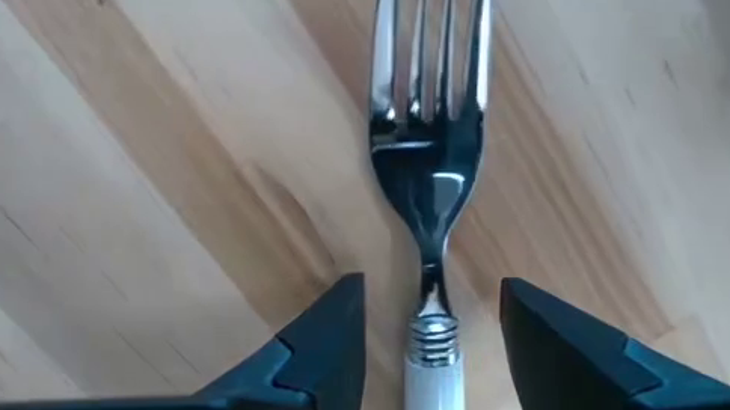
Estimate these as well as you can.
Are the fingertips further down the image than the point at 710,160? yes
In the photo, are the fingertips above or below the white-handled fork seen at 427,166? below
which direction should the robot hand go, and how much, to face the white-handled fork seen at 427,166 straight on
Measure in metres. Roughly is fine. 0.00 meters left / 0.03 meters up
